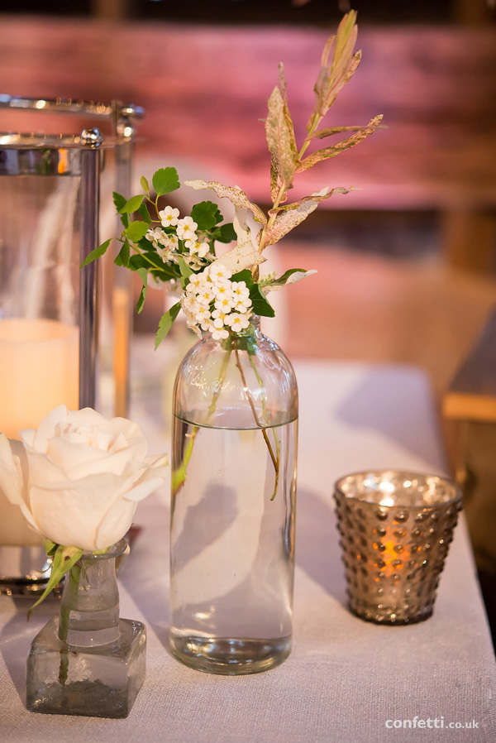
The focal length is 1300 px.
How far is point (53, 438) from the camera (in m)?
0.639
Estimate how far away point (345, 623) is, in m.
0.782
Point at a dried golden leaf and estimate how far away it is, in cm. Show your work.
Location: (279, 144)
Endpoints: (274, 199), (276, 87)
Size in the image = sqrt((276 - 274)^2 + (199 - 87)^2) = 112 px
True size ≈ 5.8 cm
Depth = focal length * true size / size in the image = 1300 * 5.8 / 112 = 67.3 cm
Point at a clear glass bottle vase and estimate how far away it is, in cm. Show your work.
Location: (232, 505)
Endpoints: (230, 673), (252, 321)
Size in the image = sqrt((252 - 230)^2 + (673 - 321)^2) = 353 px
True size ≈ 19.4 cm
Depth = focal length * true size / size in the image = 1300 * 19.4 / 353 = 71.4 cm
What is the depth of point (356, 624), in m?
0.782
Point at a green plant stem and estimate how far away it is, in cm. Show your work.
Location: (257, 421)
Endpoints: (234, 338), (274, 497)
Size in the image = sqrt((274 - 234)^2 + (497 - 338)^2) = 164 px
True size ≈ 9.0 cm
Depth = focal length * true size / size in the image = 1300 * 9.0 / 164 = 71.3 cm
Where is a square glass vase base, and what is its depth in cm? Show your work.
Location: (86, 673)
Endpoints: (26, 683), (145, 663)
Size in the image = sqrt((145 - 26)^2 + (683 - 663)^2) = 121 px
True size ≈ 6.2 cm
Depth = focal length * true size / size in the image = 1300 * 6.2 / 121 = 66.6 cm
